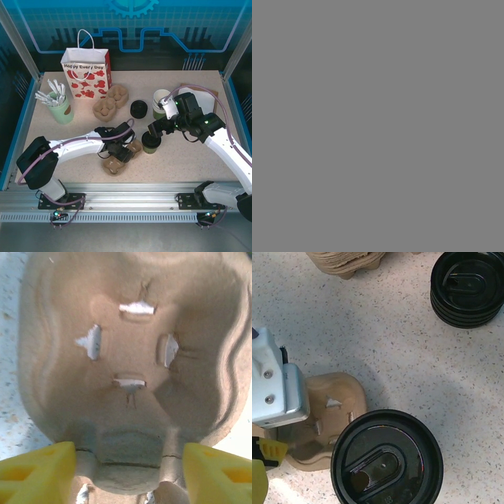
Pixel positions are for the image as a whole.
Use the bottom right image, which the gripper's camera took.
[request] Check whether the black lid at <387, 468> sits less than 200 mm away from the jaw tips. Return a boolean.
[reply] true
